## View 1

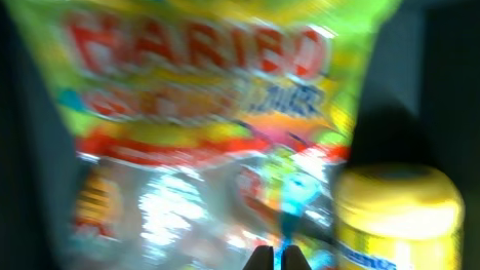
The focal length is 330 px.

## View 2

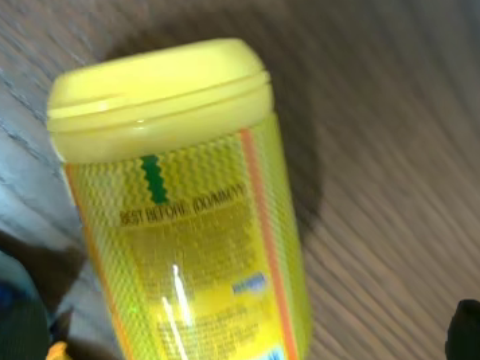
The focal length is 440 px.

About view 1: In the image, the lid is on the right.
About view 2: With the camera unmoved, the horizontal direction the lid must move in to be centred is right.
